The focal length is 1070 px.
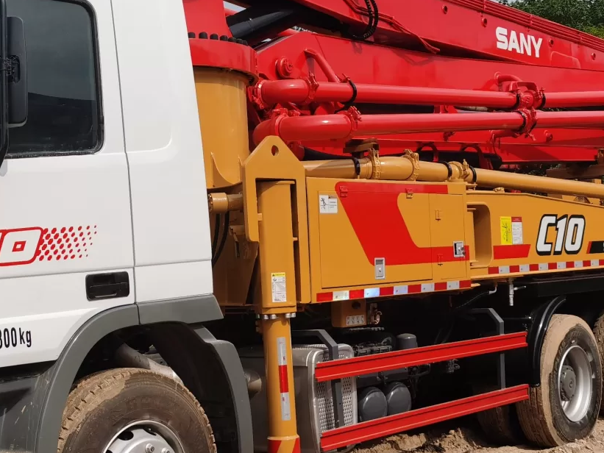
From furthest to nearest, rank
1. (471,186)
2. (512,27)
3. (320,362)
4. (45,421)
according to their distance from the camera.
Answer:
(512,27) > (471,186) > (320,362) > (45,421)

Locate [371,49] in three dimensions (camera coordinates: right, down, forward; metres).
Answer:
(0.47, -1.22, 7.48)

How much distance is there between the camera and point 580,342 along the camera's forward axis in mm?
8569

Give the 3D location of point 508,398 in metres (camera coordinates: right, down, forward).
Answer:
(1.46, 1.22, 7.63)

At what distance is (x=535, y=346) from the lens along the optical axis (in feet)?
26.2

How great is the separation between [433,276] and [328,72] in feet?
4.75

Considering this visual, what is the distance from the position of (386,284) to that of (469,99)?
1.91 m

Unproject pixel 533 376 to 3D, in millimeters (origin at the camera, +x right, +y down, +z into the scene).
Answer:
(1704, 1113, 7939)

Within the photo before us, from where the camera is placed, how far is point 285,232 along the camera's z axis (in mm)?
5717

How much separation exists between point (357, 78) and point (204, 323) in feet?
8.74

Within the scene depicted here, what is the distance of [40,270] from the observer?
4489mm

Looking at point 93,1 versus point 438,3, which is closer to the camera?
point 93,1

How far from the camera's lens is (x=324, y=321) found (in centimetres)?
644

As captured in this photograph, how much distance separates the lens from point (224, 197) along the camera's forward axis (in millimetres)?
5660

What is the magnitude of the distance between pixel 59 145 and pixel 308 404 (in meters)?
2.11

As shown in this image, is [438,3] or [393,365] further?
[438,3]

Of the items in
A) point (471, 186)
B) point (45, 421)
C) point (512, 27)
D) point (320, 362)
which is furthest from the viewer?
point (512, 27)

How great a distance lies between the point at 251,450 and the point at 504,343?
2.82 meters

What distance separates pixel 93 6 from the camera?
4.89 metres

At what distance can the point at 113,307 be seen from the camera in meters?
4.78

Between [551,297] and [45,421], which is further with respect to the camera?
[551,297]

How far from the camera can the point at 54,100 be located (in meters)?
4.63

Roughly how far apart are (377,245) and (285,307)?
0.91m
